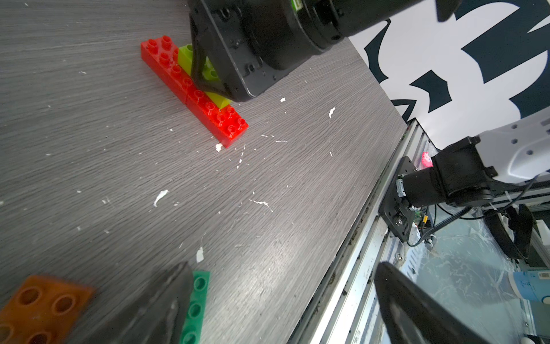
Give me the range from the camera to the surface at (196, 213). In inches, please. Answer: It's roughly 7.2 inches from the lens.
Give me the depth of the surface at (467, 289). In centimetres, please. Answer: 40.4 centimetres from the camera.
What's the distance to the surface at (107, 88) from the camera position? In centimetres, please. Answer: Maybe 18.1 centimetres.
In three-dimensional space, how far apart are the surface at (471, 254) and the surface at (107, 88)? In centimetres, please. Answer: roughly 75.9 centimetres
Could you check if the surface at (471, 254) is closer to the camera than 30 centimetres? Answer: No.
